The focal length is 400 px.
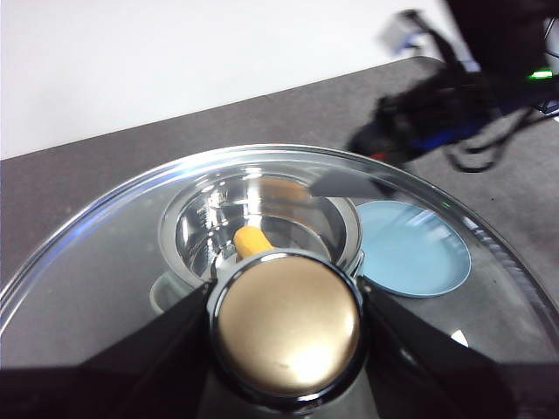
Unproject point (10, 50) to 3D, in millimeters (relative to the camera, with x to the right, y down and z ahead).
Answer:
(-439, -255, 630)

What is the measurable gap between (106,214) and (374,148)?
0.857ft

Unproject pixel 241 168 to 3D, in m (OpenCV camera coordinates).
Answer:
(-0.025, -0.023, 0.221)

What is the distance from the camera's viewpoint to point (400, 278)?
569 mm

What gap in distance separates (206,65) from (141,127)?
0.19 metres

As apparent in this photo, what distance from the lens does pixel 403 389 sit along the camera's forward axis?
0.293 feet

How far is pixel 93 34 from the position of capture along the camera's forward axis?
2.241ft

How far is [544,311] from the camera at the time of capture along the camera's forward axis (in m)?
0.16

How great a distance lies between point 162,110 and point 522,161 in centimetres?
74.4

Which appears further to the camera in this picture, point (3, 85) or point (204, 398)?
point (3, 85)

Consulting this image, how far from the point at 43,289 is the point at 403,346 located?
165 mm

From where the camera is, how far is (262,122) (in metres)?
0.86

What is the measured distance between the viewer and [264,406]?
0.09 m

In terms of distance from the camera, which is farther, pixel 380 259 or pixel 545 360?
pixel 380 259

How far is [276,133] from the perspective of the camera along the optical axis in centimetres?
83.5

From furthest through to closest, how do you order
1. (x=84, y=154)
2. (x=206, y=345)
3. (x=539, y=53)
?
(x=84, y=154) > (x=539, y=53) > (x=206, y=345)

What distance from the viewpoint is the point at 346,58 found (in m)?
1.04

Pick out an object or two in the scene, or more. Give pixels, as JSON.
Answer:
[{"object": "corn", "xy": [249, 240]}, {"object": "glass lid", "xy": [106, 263]}]
